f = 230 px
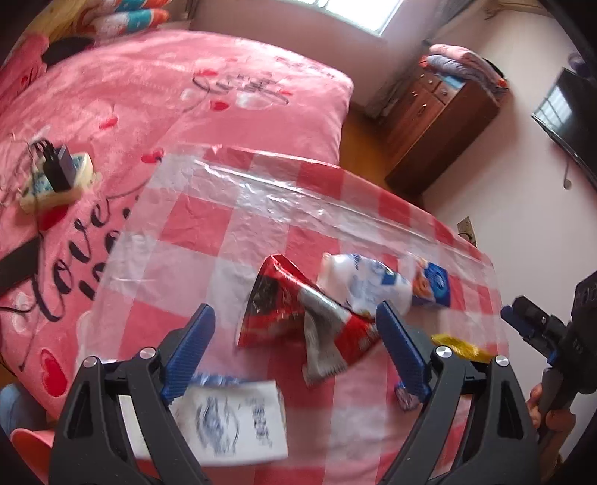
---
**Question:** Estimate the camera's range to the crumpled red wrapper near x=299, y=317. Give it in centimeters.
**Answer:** 14.6

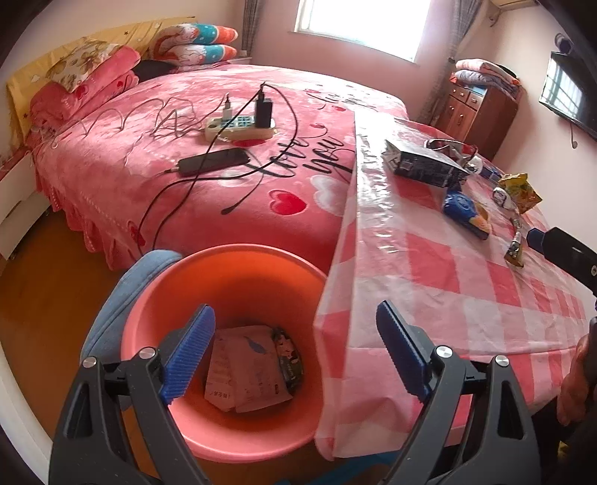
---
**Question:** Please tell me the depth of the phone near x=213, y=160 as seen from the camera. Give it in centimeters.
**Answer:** 40.0

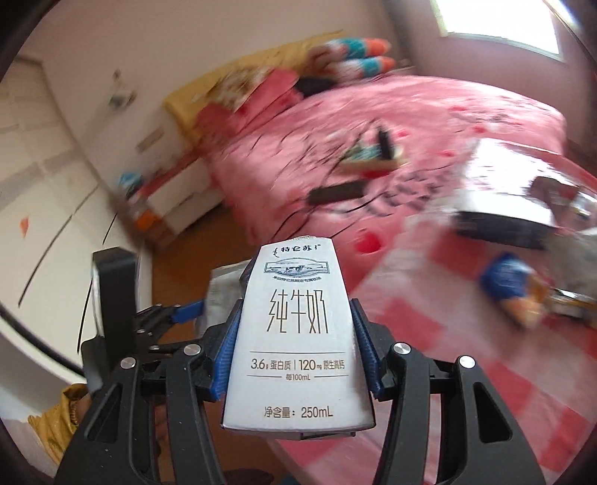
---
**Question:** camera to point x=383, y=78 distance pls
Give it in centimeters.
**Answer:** 148.2

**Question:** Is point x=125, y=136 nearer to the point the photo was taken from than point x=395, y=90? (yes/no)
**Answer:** no

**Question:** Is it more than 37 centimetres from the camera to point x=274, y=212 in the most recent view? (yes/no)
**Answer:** yes

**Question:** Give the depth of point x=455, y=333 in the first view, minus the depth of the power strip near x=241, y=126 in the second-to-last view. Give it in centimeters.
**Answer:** -24.6

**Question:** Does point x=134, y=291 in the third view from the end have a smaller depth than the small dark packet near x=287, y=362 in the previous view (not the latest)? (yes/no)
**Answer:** yes

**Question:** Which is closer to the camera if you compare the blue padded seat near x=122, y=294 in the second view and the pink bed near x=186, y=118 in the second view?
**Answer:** blue padded seat

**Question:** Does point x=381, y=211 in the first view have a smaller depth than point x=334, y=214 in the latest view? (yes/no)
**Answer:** yes

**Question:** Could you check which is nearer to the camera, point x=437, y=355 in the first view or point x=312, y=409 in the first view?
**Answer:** point x=437, y=355 in the first view

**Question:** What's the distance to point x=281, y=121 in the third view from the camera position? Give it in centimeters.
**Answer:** 122.4

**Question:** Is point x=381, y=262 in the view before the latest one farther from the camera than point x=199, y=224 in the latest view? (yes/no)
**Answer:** no

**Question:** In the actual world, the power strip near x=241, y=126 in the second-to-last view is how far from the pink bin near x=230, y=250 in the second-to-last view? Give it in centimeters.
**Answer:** 37.2

